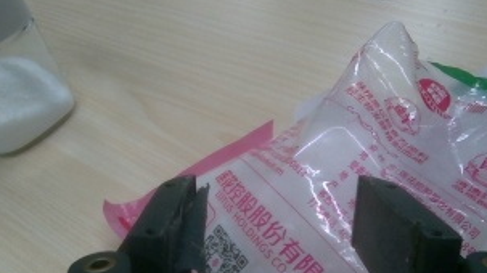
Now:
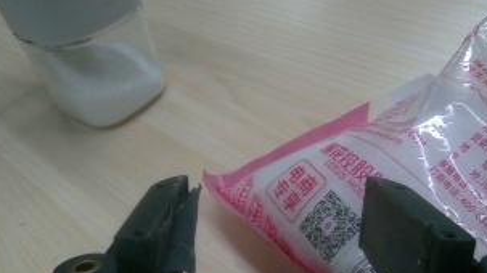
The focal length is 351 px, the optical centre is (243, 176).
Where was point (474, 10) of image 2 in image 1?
[388, 14]
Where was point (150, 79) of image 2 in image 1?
[56, 98]
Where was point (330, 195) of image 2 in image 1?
[218, 229]
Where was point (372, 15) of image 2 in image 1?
[292, 20]
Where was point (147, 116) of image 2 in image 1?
[54, 138]
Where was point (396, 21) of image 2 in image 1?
[314, 26]
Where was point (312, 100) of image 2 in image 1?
[228, 113]
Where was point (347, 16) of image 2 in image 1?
[268, 22]
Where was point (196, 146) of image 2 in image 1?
[106, 170]
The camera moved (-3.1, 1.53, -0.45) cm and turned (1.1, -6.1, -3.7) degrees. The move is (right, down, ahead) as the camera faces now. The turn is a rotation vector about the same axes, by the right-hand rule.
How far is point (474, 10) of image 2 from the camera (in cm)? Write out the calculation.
Match in image 1: (388, 14)
Lens distortion: small
Without the rotation = (388, 14) rotated by (-1.1, 6.1, 3.7) degrees = (443, 25)
Parallax in x = 443 - 474 = -31 px
Pixels from centre = 443 - 243 = 200 px
Depth = (focal length * move right - pixels from centre * move ahead) / parallax = (351 * (-3.1) - 200 * (-0.45)) / (-31) = (-1088.1 - (-90)) / (-31) = -998.1 / (-31) = 32.2 cm
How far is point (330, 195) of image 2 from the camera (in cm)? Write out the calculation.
Match in image 1: (218, 229)
Lens distortion: small
Without the rotation = (218, 229) rotated by (-1.1, 6.1, 3.7) degrees = (252, 235)
Parallax in x = 252 - 330 = -78 px
Pixels from centre = 252 - 243 = 9 px
Depth = (focal length * move right - pixels from centre * move ahead) / parallax = (351 * (-3.1) - 9 * (-0.45)) / (-78) = (-1088.1 - (-4.05)) / (-78) = -1084.05 / (-78) = 13.9 cm
